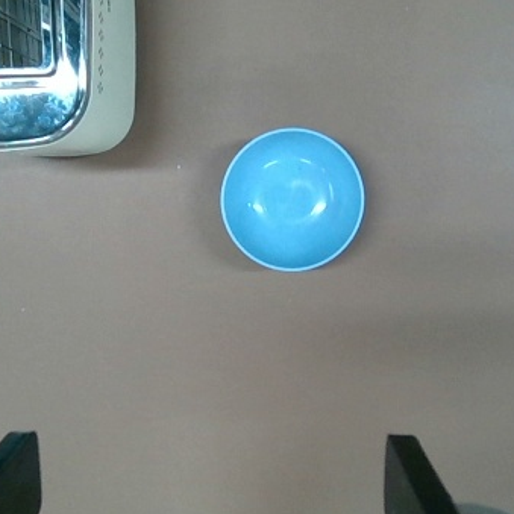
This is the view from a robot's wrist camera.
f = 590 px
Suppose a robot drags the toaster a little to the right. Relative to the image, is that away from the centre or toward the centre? toward the centre
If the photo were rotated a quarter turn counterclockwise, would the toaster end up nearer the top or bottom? bottom
